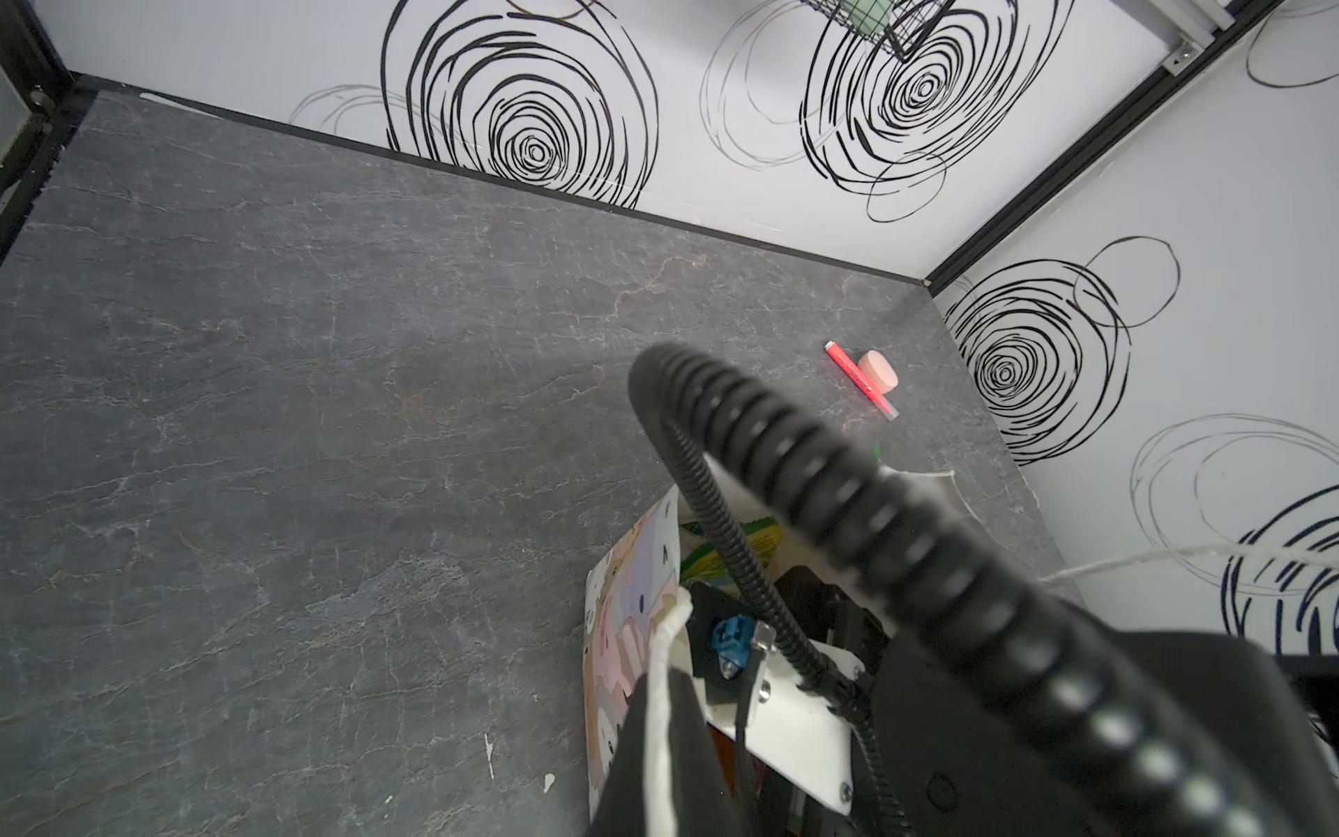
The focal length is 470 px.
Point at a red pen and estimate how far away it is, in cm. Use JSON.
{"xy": [834, 350], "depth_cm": 65.8}
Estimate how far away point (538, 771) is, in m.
0.324
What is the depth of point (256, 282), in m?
0.396
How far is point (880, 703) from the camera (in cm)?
12.2
